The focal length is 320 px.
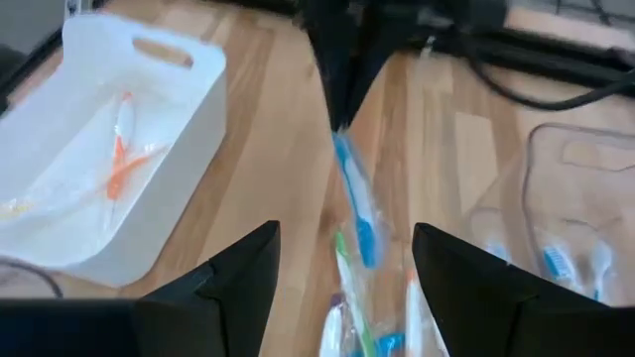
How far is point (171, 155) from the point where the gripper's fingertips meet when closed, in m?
0.154

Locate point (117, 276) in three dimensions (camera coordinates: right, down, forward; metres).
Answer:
(-0.132, 0.063, 0.211)

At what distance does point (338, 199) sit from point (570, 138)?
301 millimetres

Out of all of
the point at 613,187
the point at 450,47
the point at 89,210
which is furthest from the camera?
the point at 450,47

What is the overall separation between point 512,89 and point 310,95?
0.268m

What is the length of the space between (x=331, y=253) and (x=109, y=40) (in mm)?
267

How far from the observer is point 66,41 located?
0.262 meters

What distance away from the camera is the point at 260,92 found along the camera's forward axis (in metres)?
0.357

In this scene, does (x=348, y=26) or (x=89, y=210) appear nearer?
(x=348, y=26)

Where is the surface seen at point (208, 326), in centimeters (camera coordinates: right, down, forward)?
(-1.8, 2.4, 5.3)

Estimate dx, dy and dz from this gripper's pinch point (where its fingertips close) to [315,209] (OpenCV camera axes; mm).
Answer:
(-13, 8, 180)

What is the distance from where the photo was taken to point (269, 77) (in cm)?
37.2

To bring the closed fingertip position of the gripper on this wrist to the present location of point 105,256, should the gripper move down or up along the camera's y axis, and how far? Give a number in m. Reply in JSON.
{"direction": "down", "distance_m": 0.024}

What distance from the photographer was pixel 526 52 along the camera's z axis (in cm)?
45.0

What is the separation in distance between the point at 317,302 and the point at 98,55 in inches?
11.26

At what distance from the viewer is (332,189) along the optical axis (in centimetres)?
30.3

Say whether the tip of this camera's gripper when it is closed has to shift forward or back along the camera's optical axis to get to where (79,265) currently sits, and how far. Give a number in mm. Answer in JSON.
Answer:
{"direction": "forward", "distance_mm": 60}

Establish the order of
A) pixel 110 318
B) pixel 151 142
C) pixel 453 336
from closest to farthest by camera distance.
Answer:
pixel 110 318 < pixel 453 336 < pixel 151 142

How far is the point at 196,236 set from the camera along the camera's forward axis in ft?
0.862

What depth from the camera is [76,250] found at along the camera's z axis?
0.242 m

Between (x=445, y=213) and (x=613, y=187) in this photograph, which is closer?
(x=445, y=213)

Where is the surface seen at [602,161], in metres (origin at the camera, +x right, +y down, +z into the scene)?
(0.327, -0.022, 0.367)

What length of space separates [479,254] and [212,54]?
0.256 m

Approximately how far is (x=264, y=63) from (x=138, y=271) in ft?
0.862

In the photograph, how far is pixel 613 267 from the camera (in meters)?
0.294

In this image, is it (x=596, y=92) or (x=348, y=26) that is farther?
(x=596, y=92)

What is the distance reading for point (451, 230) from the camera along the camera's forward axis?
0.967ft
